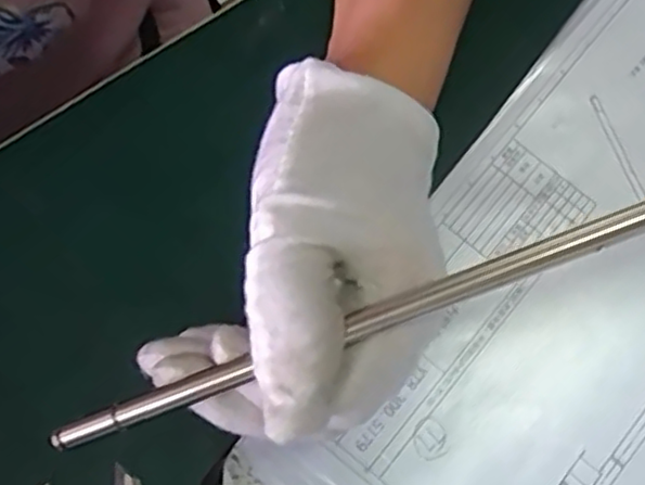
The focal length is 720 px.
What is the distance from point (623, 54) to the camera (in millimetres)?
275

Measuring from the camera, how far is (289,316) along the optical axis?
7.25 inches

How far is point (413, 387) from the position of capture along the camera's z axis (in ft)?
0.84

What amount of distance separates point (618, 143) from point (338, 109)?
12.2 centimetres

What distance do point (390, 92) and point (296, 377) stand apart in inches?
3.64

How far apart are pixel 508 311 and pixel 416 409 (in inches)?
1.93

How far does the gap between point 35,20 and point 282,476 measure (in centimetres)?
18.8

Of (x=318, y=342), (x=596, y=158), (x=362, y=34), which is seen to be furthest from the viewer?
(x=596, y=158)

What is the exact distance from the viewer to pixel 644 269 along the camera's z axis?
257 millimetres

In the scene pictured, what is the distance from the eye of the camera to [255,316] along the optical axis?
0.616ft

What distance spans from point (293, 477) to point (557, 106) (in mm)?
170

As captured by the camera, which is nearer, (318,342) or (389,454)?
(318,342)

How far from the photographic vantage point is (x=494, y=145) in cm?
27.3

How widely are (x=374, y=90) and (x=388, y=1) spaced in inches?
1.41

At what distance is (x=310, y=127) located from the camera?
211 millimetres

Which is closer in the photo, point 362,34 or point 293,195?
point 293,195

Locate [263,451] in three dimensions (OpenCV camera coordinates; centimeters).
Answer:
(-2.0, 7.3, 25.3)

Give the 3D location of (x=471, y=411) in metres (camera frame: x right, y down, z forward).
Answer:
(0.053, 0.061, 0.252)

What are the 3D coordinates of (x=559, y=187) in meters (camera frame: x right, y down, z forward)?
(0.091, -0.021, 0.269)

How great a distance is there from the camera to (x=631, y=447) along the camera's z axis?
24.3 centimetres

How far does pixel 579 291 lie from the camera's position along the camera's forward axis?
25.7 cm

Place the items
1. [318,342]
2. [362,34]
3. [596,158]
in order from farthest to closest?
[596,158] > [362,34] > [318,342]
